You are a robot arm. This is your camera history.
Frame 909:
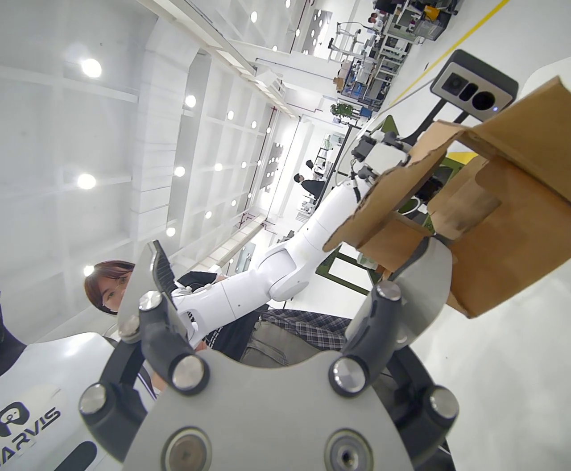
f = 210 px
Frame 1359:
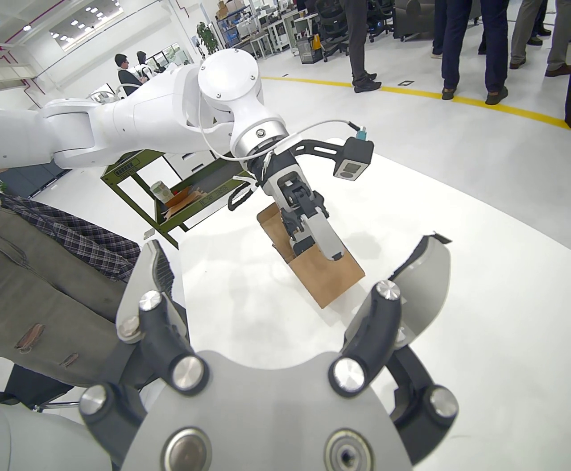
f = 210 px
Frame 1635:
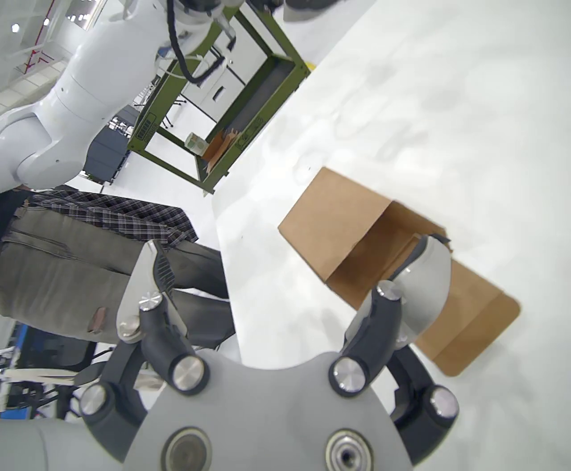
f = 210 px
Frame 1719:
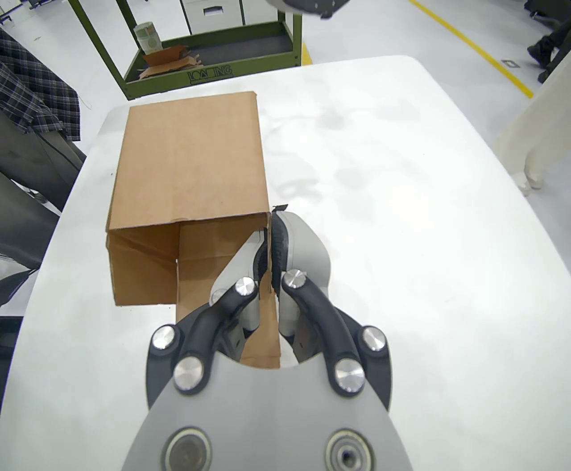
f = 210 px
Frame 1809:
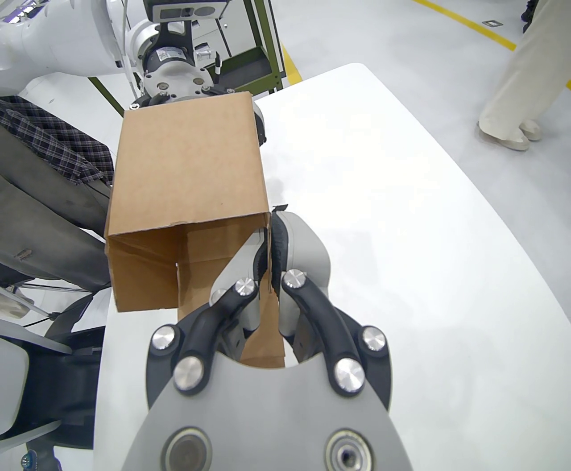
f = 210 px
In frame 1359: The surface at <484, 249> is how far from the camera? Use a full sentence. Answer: The distance between the camera and the surface at <484, 249> comes out to 0.32 m.
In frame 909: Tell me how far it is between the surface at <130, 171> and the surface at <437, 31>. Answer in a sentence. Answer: The vector from the surface at <130, 171> to the surface at <437, 31> has a length of 5.32 m.
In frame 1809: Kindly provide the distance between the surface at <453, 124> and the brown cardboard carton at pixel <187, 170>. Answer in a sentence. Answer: From the surface at <453, 124> to the brown cardboard carton at pixel <187, 170> it is 1.35 m.
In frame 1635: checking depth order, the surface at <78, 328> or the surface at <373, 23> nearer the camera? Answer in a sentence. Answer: Of the surface at <78, 328> and the surface at <373, 23>, the one in front from the camera's view is the surface at <373, 23>.
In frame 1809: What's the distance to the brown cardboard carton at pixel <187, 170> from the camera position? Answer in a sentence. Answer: Along the camera's viewing axis, the brown cardboard carton at pixel <187, 170> is 0.12 m out.
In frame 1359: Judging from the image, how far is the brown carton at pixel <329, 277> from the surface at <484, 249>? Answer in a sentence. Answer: The real-world distance between the brown carton at pixel <329, 277> and the surface at <484, 249> is approximately 0.27 m.
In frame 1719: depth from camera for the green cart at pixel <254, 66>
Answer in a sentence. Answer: The camera is separated from the green cart at pixel <254, 66> by 0.72 m.
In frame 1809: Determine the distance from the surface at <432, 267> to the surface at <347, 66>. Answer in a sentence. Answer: A straight line from the surface at <432, 267> to the surface at <347, 66> would be 0.47 m long.
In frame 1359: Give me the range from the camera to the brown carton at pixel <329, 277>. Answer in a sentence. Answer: From the lens, the brown carton at pixel <329, 277> is about 0.28 m away.
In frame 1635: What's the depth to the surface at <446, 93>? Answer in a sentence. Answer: The camera is separated from the surface at <446, 93> by 0.23 m.
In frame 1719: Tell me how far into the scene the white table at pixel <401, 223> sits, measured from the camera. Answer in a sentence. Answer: The depth at the white table at pixel <401, 223> is 0.23 m.
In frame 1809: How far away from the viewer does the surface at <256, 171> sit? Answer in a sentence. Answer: The surface at <256, 171> has a depth from the camera of 0.12 m.
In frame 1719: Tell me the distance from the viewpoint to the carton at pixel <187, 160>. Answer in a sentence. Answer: From where the picture was taken, the carton at pixel <187, 160> is about 0.12 m away.
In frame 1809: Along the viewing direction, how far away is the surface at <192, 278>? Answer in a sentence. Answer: The estimated depth of the surface at <192, 278> from the camera is 0.17 m.
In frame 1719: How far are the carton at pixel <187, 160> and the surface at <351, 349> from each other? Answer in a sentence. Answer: Going straight from the carton at pixel <187, 160> to the surface at <351, 349> covers 0.12 m.
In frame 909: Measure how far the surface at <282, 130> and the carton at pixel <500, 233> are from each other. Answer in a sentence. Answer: The carton at pixel <500, 233> lies at a distance from the surface at <282, 130> of about 7.20 m.
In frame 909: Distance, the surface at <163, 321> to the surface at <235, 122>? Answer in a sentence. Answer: As the crow flies, the surface at <163, 321> to the surface at <235, 122> is 6.42 m.
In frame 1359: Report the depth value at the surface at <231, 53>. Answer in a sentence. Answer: Measured from the camera, the surface at <231, 53> is 0.25 m away.
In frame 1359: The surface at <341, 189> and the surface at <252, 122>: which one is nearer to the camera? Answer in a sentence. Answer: Out of the surface at <341, 189> and the surface at <252, 122>, closest to the camera is the surface at <252, 122>.
